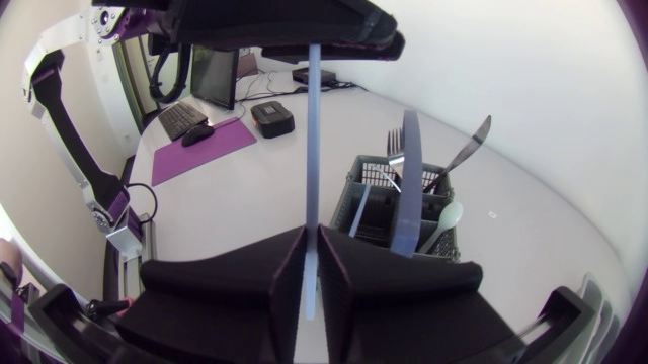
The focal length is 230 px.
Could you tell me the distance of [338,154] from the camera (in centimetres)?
58.1

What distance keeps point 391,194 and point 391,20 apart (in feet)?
0.92

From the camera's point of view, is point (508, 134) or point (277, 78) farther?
point (277, 78)

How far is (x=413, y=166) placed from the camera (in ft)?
0.58

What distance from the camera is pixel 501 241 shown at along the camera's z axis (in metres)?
0.32

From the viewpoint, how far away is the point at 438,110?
691 millimetres

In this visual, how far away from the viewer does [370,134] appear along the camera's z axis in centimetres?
64.9

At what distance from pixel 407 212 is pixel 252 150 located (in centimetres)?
55.2

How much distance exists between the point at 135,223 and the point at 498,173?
842 millimetres

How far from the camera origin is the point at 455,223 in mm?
230

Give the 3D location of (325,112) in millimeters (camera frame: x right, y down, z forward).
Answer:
(38, -203, 795)

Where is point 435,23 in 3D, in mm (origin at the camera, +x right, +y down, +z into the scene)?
(381, -463, 542)

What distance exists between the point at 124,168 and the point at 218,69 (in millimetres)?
2165

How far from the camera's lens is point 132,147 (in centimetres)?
212.5

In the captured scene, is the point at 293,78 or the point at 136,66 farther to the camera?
the point at 136,66

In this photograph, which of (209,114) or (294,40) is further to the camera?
(209,114)

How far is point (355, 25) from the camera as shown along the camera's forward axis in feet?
0.21

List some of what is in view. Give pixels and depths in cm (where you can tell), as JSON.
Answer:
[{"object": "fork", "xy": [394, 143]}, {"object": "white spoon", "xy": [446, 216], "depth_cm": 23.8}, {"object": "knife", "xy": [466, 152], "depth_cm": 27.3}]
